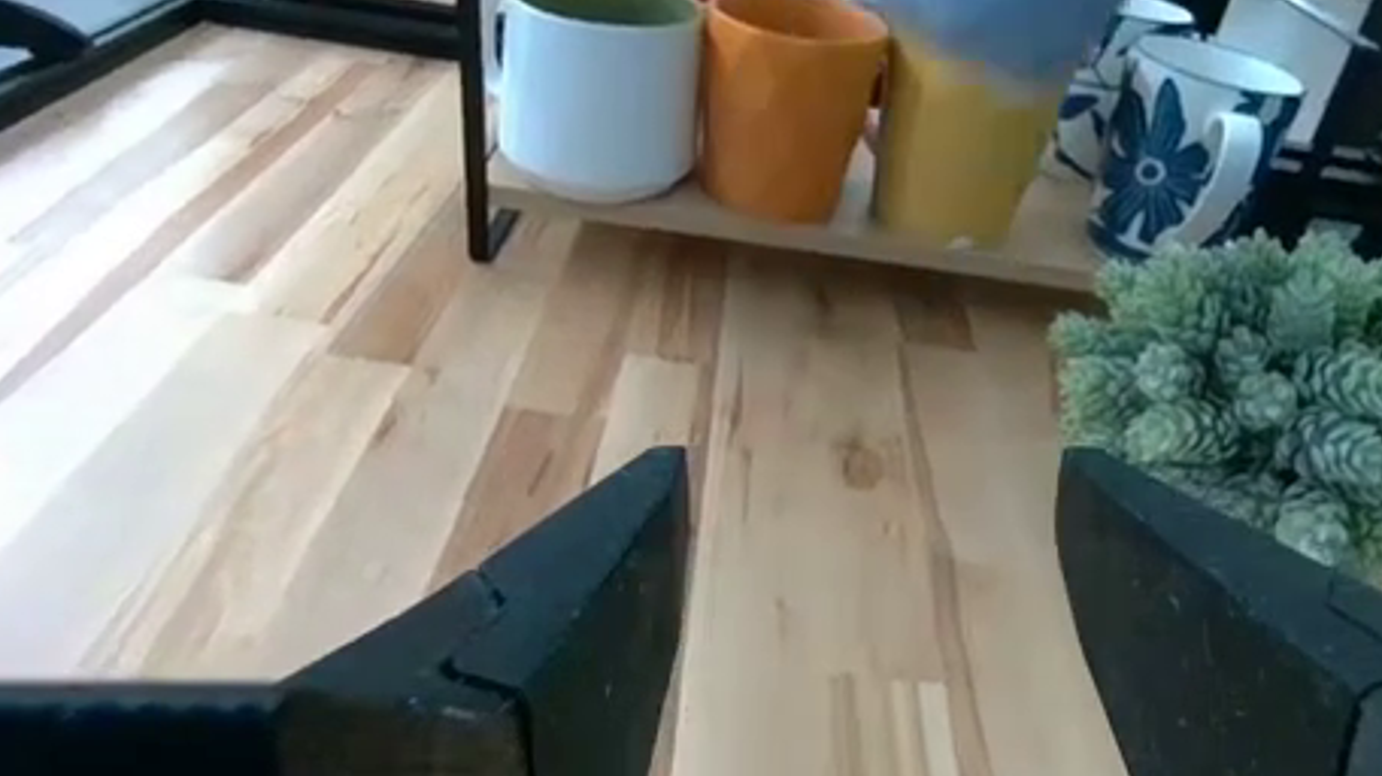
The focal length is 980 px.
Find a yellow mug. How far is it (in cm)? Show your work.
Position in the image: (962, 131)
Edge pixels: (881, 127), (1035, 172)
Apparent span = sqrt((1035 - 881)^2 + (172 - 127)^2) = 160 px
Physical span ≈ 8.0 cm
Depth = focal length * physical span / apparent span = 980 * 8.0 / 160 = 49.0 cm
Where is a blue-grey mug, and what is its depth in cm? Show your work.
Position in the image: (1204, 113)
Edge pixels: (1110, 132), (1258, 179)
Apparent span = sqrt((1258 - 1110)^2 + (179 - 132)^2) = 155 px
Physical span ≈ 7.4 cm
Depth = focal length * physical span / apparent span = 980 * 7.4 / 155 = 46.8 cm
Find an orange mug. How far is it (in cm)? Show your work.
Position in the image: (795, 46)
Edge pixels: (703, 92), (865, 116)
Apparent span = sqrt((865 - 703)^2 + (116 - 92)^2) = 164 px
Physical span ≈ 7.9 cm
Depth = focal length * physical span / apparent span = 980 * 7.9 / 164 = 47.2 cm
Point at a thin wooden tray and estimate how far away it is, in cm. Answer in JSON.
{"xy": [1050, 259], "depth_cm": 51.7}
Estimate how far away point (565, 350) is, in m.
0.46
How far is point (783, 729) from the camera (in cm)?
30.8
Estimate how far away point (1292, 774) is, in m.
0.07
